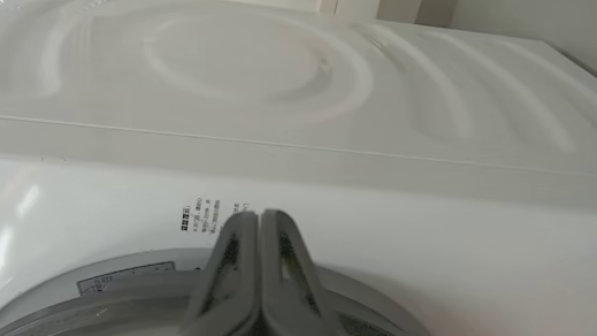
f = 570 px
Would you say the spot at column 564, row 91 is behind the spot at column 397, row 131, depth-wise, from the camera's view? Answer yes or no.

yes

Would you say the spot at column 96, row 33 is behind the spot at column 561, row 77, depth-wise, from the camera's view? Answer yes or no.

no

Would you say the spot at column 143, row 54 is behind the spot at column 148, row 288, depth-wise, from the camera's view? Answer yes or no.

yes

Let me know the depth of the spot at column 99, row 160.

The z-distance from the camera to the spot at column 99, row 160 is 0.376m.

